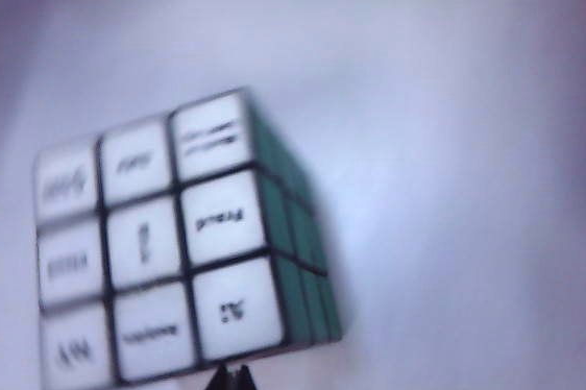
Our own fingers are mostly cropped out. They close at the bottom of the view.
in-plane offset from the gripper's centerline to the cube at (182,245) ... left by 0.5 inches, then up by 0.7 inches
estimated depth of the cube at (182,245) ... 4.1 inches
